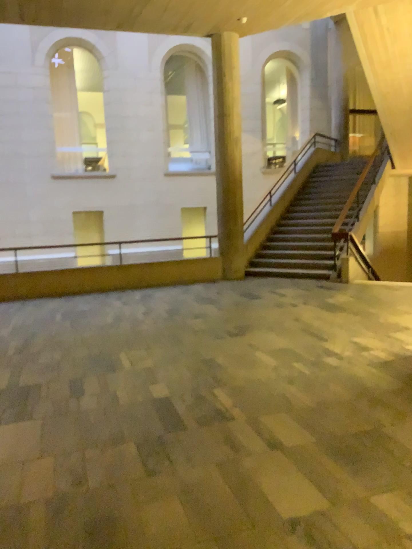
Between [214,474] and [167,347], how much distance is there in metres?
2.38

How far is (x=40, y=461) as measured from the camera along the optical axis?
282 cm

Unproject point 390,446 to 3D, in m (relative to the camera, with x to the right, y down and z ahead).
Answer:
(1.15, 1.10, 2.85)

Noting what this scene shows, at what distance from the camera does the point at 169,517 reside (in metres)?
2.29

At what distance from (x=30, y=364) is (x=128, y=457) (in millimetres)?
2081

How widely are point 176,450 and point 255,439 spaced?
0.52 metres

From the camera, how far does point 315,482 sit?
2516mm

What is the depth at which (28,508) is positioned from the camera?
238 cm

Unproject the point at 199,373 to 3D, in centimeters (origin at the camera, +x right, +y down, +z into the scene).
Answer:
(-5, 96, 420)

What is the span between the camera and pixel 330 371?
415 cm

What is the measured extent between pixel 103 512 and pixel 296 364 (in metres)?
2.46

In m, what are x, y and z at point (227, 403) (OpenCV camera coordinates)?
(0.17, 1.04, 3.56)

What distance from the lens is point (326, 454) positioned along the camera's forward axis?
2.78 m

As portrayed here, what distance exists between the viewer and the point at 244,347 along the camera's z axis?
4891 millimetres

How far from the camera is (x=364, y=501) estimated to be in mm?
2342

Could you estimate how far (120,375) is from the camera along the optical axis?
421 cm
